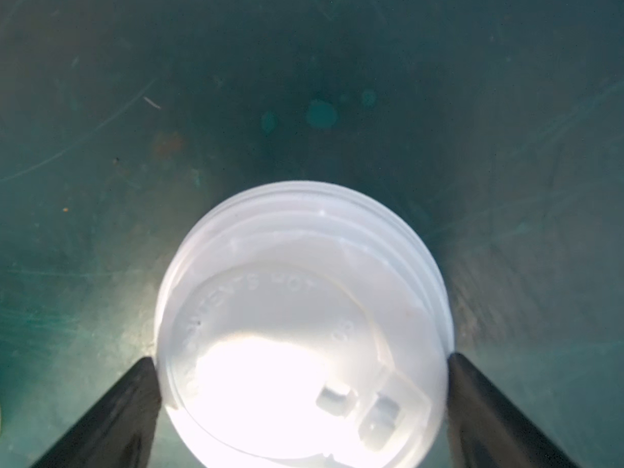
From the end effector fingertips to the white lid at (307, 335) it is one inch.
